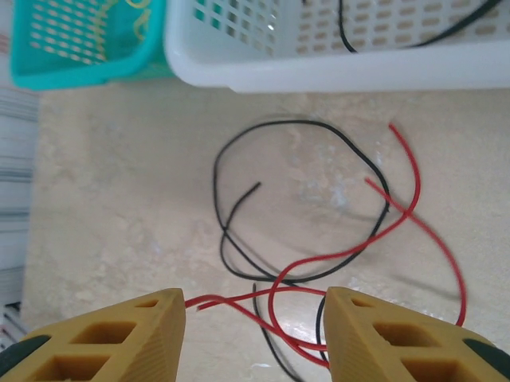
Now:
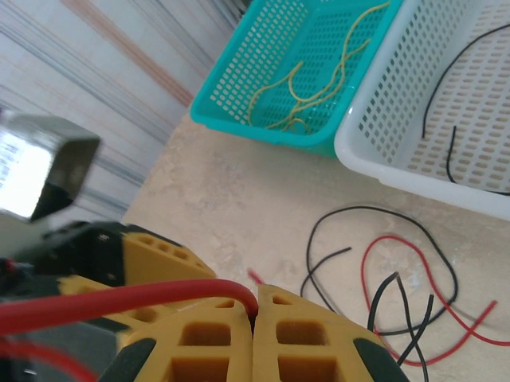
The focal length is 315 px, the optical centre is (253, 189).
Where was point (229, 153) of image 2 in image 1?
[102, 110]
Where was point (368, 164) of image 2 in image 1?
[212, 69]
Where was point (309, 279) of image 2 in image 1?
[226, 238]
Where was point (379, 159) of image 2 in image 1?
[251, 54]
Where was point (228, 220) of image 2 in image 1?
[126, 193]
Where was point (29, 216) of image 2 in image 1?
out of view
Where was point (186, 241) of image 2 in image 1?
[94, 233]
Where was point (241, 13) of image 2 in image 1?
out of view
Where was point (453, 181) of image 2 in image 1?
[352, 51]
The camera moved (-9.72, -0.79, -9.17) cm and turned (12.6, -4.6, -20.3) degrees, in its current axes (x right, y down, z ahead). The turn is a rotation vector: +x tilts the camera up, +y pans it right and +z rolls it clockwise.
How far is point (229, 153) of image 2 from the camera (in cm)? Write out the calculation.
Same point in image 1: (102, 110)
Lens distortion: small
Corrected for the turn = (102, 110) rotated by (-12.6, 4.6, 20.3) degrees = (159, 142)
Shift in x = 159 - 229 = -70 px
Pixels from centre = 159 - 253 = -94 px
Depth = (focal length * move right - pixels from centre * move ahead) / shift = (315 * (-9.72) - (-94) * (-9.17)) / (-70) = (-3061.8 - 861.98) / (-70) = -3923.78 / (-70) = 56.1 cm
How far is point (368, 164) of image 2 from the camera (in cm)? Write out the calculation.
Same point in image 1: (212, 69)
Lens distortion: small
Corrected for the turn = (212, 69) rotated by (-12.6, 4.6, 20.3) degrees = (268, 140)
Shift in x = 268 - 368 = -100 px
Pixels from centre = 268 - 253 = 15 px
Depth = (focal length * move right - pixels from centre * move ahead) / shift = (315 * (-9.72) - 15 * (-9.17)) / (-100) = (-3061.8 - (-137.55)) / (-100) = -2924.25 / (-100) = 29.2 cm
